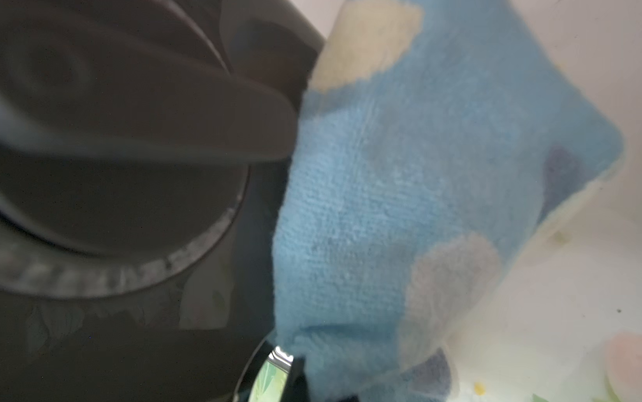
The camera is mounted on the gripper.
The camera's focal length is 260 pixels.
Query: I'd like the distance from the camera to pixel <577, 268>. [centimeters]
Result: roughly 17.5 centimeters
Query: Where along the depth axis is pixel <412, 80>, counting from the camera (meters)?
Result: roughly 0.067 meters
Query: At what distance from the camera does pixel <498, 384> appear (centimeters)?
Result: roughly 19.0 centimeters
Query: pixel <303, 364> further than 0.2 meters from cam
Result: no
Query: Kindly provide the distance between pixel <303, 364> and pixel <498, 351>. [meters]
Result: roughly 0.189 meters
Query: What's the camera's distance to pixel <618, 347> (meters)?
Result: roughly 0.159 meters
